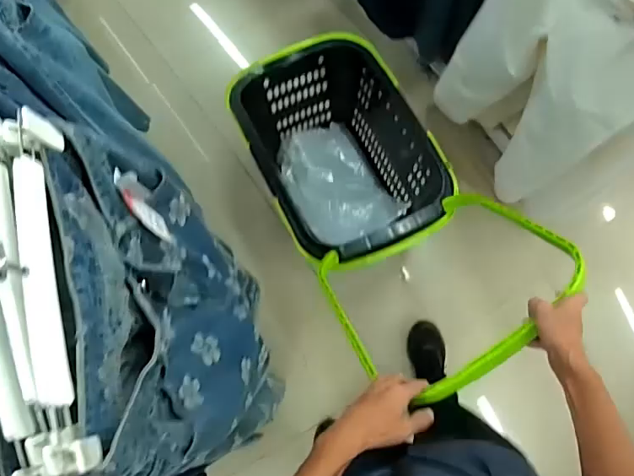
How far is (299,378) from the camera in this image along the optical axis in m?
1.480

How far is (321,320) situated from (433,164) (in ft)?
1.824

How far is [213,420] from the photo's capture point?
527mm

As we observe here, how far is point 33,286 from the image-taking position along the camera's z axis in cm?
33.2

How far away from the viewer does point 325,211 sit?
150.8 cm

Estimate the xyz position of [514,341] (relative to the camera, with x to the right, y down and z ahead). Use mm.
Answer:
(256, 120, 619)

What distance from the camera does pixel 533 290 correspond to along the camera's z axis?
1494 mm

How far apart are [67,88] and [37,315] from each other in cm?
50.7

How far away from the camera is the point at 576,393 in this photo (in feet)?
1.648

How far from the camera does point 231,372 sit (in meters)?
0.608

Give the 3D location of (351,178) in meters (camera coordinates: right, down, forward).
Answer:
(0.109, -0.181, 1.579)

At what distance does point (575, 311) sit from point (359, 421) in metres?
0.314

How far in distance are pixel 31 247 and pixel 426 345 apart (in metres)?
1.209

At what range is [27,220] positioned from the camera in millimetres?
351

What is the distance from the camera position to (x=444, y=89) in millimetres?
1465

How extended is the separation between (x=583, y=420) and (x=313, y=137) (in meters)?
1.259

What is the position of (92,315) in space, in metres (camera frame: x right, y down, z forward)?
(-0.186, 0.062, 0.401)
